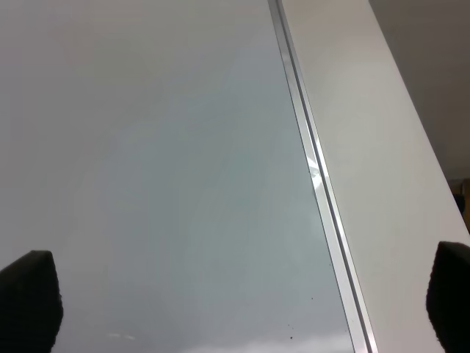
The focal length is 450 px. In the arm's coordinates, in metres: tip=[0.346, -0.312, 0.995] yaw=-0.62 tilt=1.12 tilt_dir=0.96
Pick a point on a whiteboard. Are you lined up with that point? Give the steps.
Whiteboard: pixel (154, 165)
Where the gripper would land if it went straight down: below the image
Offset right in the image ≈ -0.079 m
Offset up in the image ≈ 0.246 m
Image right, in the arm's axes = (cos(yaw), sin(yaw)) = (cos(-0.62), sin(-0.62)) = (0.814, -0.581)
Image up, in the arm's axes = (-sin(yaw), cos(yaw)) = (0.581, 0.814)
Move = offset right × image right + offset up × image up = -0.079 × (0.814, -0.581) + 0.246 × (0.581, 0.814) = (0.079, 0.246) m
Target = tip + move = (0.346, -0.312) + (0.079, 0.246) = (0.425, -0.066) m
Distance to move = √(0.079² + 0.246²) = 0.258 m
Lined up (within 0.02 m)? 0.258 ≥ 0.02, so no
